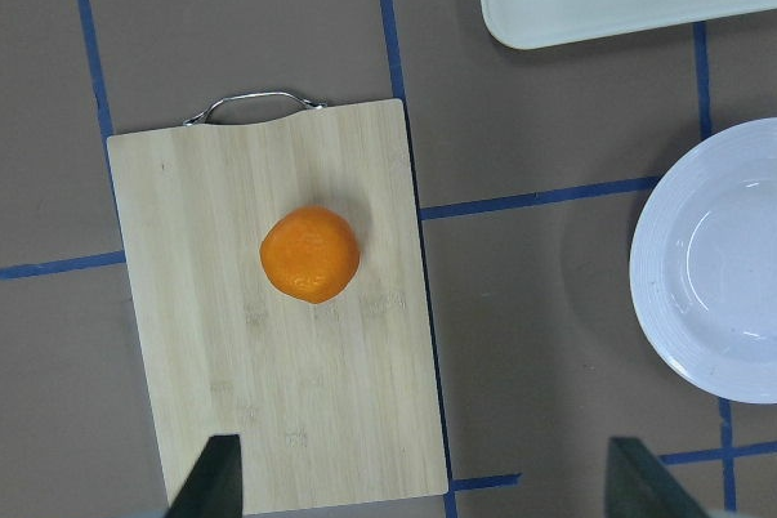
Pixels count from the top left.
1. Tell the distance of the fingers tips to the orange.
11.0 in
